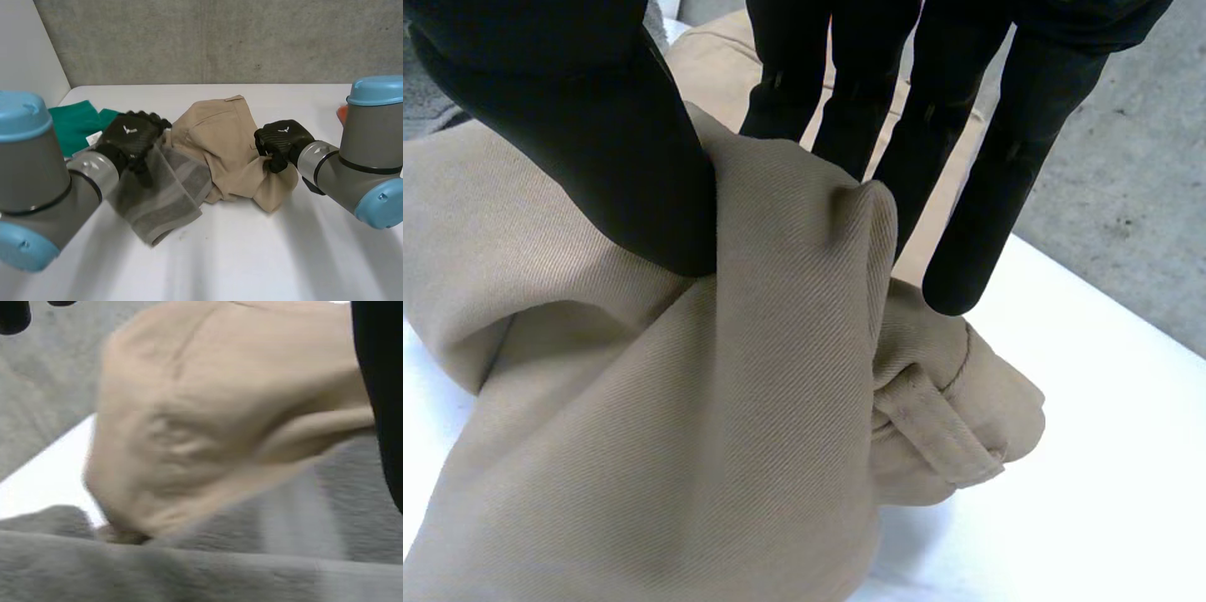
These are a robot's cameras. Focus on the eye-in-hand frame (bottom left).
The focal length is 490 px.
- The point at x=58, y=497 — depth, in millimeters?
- About 550mm
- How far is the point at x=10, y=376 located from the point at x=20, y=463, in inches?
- About 4.9in
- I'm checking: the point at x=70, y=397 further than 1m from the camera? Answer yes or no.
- No
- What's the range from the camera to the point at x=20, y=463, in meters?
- About 0.680m
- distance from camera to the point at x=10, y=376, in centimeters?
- About 65.3cm
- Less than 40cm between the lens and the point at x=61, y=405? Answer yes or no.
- No
